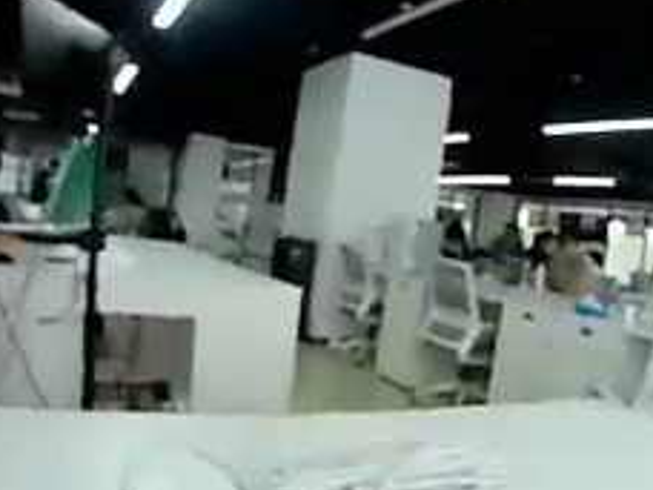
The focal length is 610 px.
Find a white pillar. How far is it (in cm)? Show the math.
Pixel: (370, 116)
Endpoints: (287, 189), (435, 208)
Size in the image = sqrt((435 - 287)^2 + (208 - 189)^2) = 149 px
Real size ≈ 132.4 cm
Depth = focal length * real size / size in the image = 610 * 132.4 / 149 = 542.0 cm
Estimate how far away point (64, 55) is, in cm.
146.8
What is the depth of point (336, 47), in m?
5.150
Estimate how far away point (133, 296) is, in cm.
198.5
